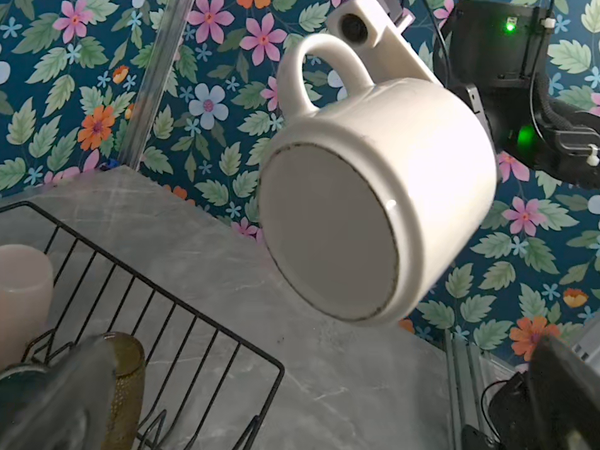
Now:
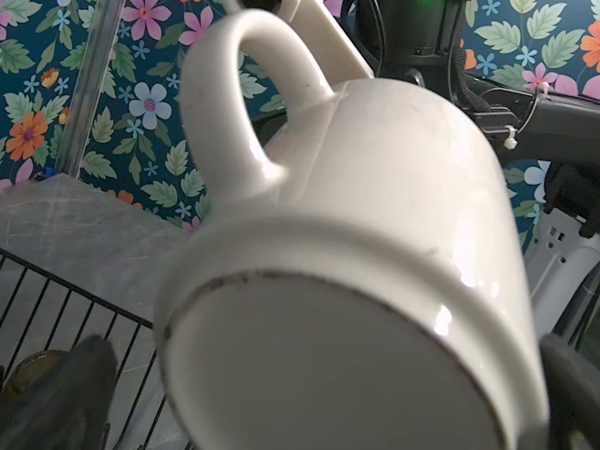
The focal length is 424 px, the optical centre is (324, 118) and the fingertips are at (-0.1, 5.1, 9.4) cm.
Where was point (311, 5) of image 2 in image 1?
[390, 36]
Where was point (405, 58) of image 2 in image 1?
[489, 81]
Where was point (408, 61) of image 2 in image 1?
[491, 83]
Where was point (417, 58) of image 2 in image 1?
[500, 81]
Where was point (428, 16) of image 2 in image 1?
[512, 46]
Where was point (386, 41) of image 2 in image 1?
[472, 67]
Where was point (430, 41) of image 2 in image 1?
[513, 68]
